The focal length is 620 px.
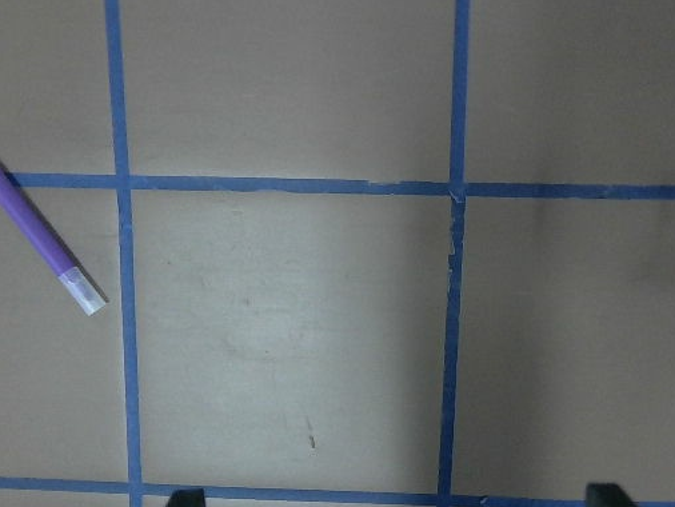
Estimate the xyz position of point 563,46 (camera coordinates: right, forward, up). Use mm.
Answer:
(154, 426, 142)

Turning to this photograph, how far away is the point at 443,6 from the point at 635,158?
17.0 cm

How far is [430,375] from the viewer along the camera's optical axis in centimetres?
46.2

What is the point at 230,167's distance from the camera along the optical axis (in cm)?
44.8

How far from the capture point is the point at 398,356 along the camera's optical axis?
461mm

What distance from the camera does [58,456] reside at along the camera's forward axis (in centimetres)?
48.4

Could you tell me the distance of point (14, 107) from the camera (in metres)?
0.45

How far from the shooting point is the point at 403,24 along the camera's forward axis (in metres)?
0.43

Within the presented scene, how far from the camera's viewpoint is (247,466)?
0.48 metres

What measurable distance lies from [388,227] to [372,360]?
101 millimetres

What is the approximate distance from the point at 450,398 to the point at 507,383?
4.4cm

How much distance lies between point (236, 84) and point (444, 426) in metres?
0.29

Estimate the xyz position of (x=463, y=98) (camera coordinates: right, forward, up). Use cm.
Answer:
(8.8, 43.4, 10.8)

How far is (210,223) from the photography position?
454 mm

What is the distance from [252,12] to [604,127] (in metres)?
0.26

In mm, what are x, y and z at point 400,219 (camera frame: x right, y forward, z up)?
(46, 447, 24)

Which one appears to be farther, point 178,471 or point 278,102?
point 178,471

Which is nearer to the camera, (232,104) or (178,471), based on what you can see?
(232,104)

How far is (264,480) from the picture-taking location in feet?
1.57

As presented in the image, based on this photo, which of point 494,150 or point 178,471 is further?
point 178,471

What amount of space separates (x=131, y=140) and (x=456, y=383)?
0.977ft
